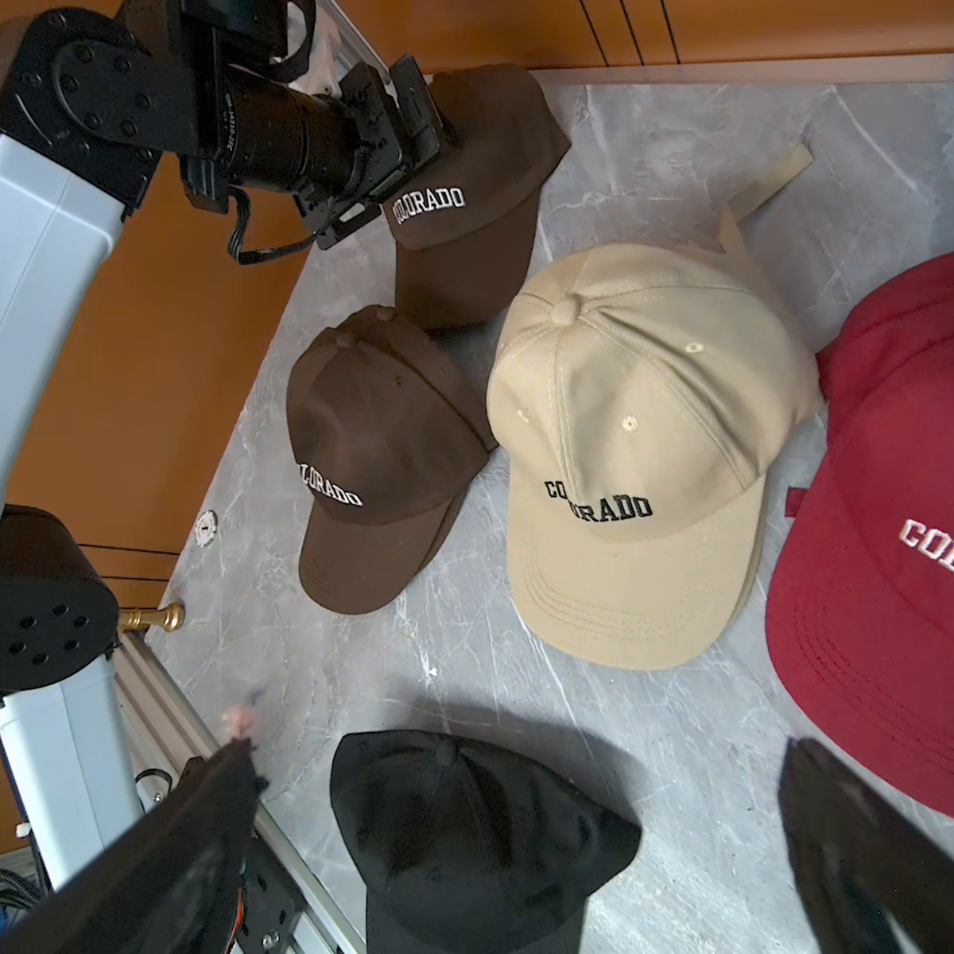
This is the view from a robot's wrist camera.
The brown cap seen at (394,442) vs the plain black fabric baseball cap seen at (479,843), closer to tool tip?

The plain black fabric baseball cap

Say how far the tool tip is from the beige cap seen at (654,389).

0.225 m

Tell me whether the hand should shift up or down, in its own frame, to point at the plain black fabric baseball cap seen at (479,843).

Down

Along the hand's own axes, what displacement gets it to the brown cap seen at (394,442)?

Left: 0.095 m, then down: 0.075 m, then forward: 0.300 m

